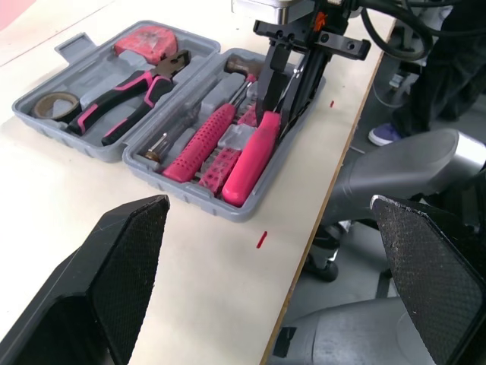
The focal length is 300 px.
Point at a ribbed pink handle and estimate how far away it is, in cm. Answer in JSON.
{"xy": [200, 147], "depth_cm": 25.1}
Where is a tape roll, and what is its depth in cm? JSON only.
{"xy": [42, 110], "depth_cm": 27.5}
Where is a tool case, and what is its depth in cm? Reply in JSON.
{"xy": [203, 87], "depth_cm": 30.1}
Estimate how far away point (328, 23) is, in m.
0.210
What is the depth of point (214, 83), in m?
0.313
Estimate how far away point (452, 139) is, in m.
0.350
